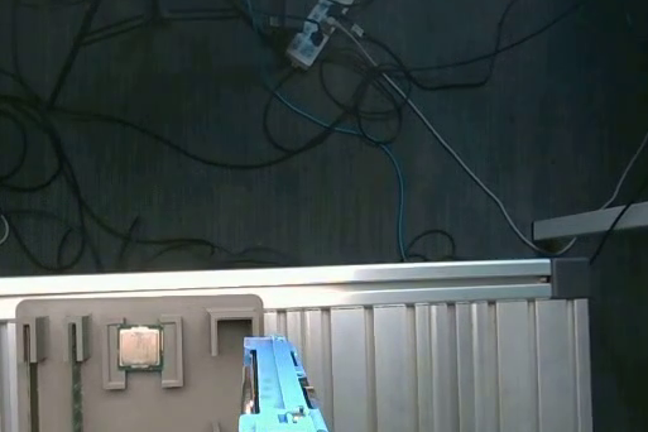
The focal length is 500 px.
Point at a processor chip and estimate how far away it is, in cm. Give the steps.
Location: (139, 341)
Edge pixels: (140, 326), (140, 369)
Apparent size = 369 - 326 = 43 px
Physical size: about 3.5 cm
Depth = focal length * physical size / apparent size = 500 * 3.5 / 43 = 40.7 cm
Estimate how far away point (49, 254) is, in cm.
122.0
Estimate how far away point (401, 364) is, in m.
0.453
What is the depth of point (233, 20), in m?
1.266
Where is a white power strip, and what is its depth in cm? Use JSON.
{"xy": [307, 44], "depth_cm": 128.1}
